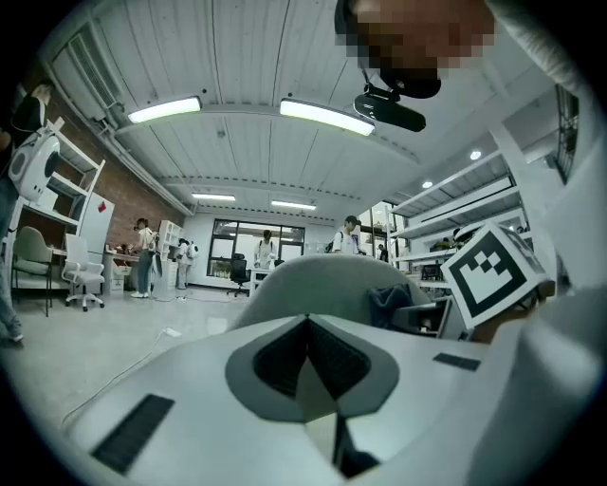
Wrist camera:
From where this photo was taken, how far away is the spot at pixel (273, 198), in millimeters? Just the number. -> 4239
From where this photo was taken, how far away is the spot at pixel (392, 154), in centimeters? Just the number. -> 201.0
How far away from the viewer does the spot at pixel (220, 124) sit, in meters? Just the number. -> 1.730
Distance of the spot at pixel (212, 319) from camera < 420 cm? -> yes
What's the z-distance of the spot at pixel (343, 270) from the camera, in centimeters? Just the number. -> 23.1
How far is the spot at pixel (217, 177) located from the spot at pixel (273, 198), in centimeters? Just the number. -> 170.0
